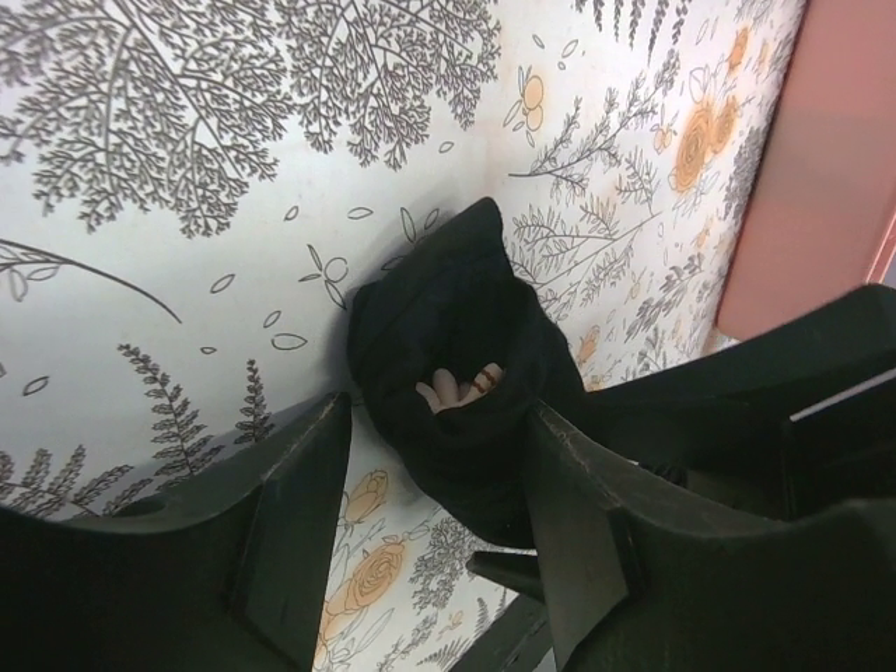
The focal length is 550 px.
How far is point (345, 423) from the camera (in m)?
0.143
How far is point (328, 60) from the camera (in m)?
0.114
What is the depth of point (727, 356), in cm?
16.3
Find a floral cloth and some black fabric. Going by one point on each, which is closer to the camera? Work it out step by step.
Floral cloth: pixel (221, 164), depth ≈ 10.5 cm
Black fabric: pixel (452, 308), depth ≈ 14.8 cm
Comparison: 10.5 < 14.8
Closer to the camera: floral cloth
